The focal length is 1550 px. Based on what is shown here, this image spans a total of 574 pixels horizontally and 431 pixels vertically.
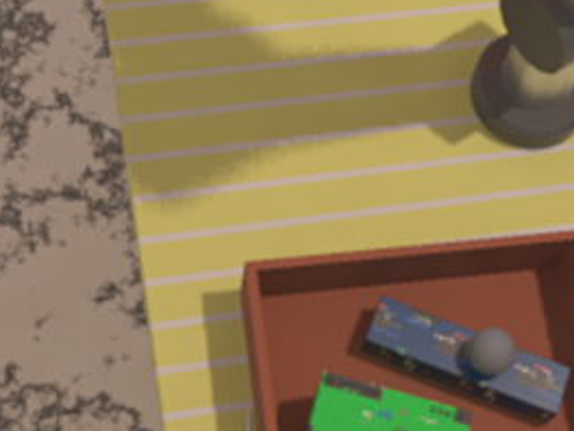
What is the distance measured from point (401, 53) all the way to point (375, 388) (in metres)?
0.37

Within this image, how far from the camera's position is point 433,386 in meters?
1.37

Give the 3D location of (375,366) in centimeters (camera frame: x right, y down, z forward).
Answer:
(7.7, 13.2, 136.8)

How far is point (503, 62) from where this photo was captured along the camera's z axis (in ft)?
4.80

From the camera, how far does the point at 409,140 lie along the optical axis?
1.46m

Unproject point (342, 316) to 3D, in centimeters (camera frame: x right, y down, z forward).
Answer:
(4.9, 8.9, 138.4)

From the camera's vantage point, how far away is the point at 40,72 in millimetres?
2444

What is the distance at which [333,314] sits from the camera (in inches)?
54.47

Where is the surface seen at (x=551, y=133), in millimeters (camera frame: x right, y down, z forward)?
(246, -76, 1439)

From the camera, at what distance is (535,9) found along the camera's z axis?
50.79 inches

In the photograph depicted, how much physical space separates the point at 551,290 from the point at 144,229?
37.2 centimetres

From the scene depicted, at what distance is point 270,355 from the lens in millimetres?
1364

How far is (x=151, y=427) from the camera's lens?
2.24 meters

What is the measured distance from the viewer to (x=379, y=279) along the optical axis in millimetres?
1383
